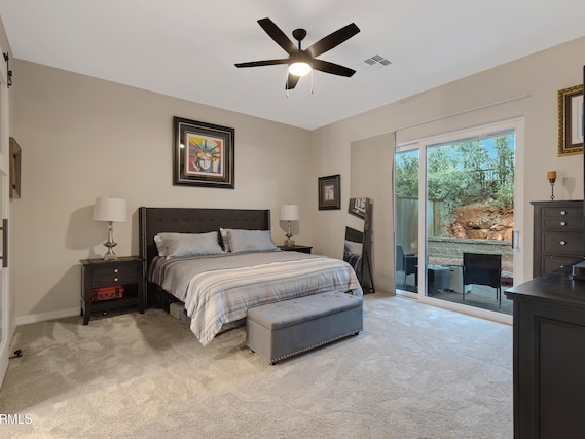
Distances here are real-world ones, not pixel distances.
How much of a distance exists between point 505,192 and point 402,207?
1322mm

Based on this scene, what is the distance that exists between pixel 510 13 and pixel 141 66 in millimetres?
3673

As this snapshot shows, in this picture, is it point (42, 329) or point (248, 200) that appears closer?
point (42, 329)

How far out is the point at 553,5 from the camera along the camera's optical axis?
8.39 ft

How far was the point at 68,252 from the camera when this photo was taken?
369 centimetres

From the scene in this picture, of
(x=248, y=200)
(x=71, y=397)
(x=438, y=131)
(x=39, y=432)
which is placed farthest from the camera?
(x=248, y=200)

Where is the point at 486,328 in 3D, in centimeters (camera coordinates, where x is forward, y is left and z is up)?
(334, -206, -116)

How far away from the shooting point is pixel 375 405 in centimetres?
197

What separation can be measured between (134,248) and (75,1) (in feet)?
8.89

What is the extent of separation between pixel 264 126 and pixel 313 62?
266 centimetres

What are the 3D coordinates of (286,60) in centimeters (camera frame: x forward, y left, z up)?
(285, 6, 146)

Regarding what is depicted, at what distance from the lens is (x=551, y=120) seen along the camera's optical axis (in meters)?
3.18

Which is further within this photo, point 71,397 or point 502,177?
point 502,177

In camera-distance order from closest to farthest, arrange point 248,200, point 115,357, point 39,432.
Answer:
point 39,432
point 115,357
point 248,200

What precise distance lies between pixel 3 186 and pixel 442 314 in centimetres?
449

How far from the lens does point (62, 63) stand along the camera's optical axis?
3474 millimetres

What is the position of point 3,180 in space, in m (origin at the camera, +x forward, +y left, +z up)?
(2.31, 2.17, 0.29)

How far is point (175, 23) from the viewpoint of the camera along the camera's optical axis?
9.07 feet

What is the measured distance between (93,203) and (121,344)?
1901mm

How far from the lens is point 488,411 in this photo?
6.33 feet

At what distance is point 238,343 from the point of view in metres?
2.88

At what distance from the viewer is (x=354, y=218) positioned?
516cm

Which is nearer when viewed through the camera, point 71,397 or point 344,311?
point 71,397
